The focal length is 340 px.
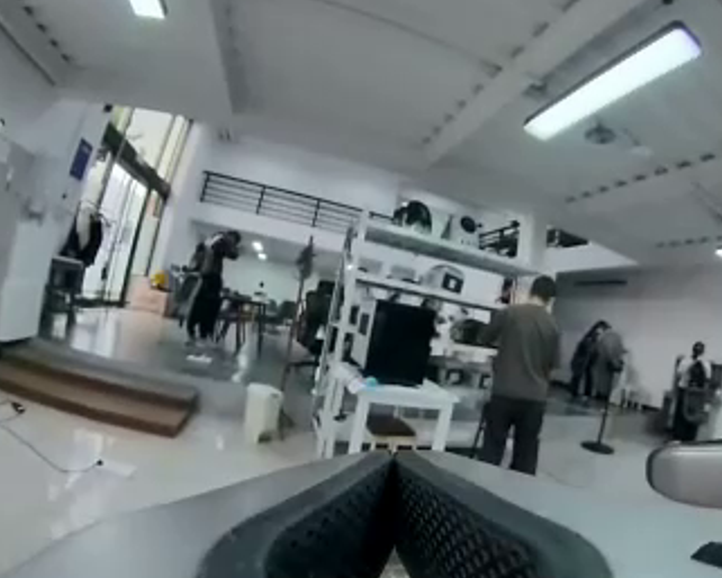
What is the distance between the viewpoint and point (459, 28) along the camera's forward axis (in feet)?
5.426

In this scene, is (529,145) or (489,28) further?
(529,145)

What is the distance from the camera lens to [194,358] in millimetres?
3419

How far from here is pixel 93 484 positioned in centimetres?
136.5

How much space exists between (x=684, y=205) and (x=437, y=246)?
2.752m

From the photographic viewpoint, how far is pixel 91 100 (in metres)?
2.633

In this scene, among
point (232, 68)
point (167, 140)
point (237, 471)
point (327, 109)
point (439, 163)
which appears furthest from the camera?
point (167, 140)

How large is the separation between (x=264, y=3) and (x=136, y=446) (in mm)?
2893

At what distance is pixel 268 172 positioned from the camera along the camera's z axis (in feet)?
14.938

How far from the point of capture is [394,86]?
7.797 ft

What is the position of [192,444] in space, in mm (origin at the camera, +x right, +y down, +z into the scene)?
(-1169, 1065, 2120)

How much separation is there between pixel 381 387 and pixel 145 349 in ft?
9.263

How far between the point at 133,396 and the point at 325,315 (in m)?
2.025

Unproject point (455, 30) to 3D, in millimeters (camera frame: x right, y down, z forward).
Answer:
(540, -1545, 1682)

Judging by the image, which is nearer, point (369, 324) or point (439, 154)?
point (369, 324)

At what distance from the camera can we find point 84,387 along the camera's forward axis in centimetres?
222.0

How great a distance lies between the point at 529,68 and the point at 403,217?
162.6 centimetres

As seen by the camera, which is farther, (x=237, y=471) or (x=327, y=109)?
(x=327, y=109)

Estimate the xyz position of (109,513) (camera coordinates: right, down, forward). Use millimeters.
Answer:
(-1167, 1026, 1212)

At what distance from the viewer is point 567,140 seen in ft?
7.789

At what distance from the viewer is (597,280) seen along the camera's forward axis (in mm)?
5153

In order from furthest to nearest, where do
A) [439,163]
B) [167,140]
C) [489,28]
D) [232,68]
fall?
1. [167,140]
2. [439,163]
3. [232,68]
4. [489,28]

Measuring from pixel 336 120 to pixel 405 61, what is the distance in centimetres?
110.1
